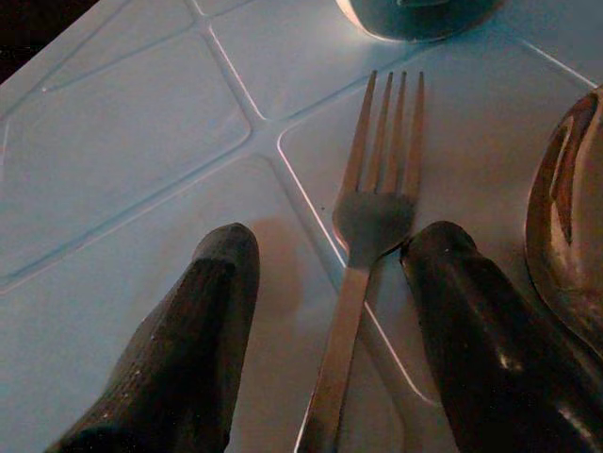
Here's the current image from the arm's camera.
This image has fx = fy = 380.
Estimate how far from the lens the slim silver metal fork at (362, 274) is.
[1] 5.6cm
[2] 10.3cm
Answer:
[2]
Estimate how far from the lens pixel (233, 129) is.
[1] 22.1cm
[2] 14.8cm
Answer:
[2]
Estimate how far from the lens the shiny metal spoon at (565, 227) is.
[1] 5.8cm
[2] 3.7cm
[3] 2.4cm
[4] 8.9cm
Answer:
[4]
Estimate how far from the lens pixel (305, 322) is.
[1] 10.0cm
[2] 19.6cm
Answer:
[1]
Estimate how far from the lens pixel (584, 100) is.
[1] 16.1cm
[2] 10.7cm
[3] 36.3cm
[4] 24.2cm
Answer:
[2]
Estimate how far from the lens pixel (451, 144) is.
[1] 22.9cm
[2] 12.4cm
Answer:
[2]
